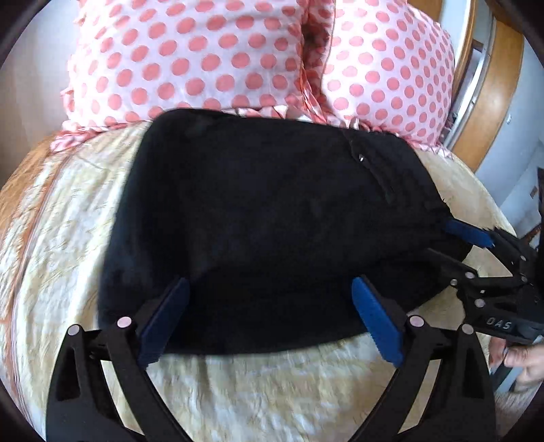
In three-dimensional space, how far apart are the black pants at (272, 221) and the cream patterned bedspread at (237, 390)? Tell me briefly.
=> 94 millimetres or so.
Is distance camera to the black pants at (272, 221) smaller than 80 millimetres?
=> Nope.
Does the cream patterned bedspread at (237, 390) appear closer to the camera than the point at (277, 56) in this picture?
=> Yep.
Depth to the point at (274, 370), please. Answer in a sentence.
=> It's 85 millimetres away.
Give me the range from the camera to the point at (115, 242). Tell me briefly.
=> Around 94 millimetres.
Of the two, the point at (366, 239) and the point at (265, 379), which one is farther back? Answer in a sentence.
=> That's the point at (366, 239).
What depth does the camera see the point at (163, 154) at? Tell me briefly.
=> Maybe 134 millimetres.
If I'm looking through this camera, how far away is the point at (303, 381)? Tell me briefly.
=> 82 millimetres, roughly.
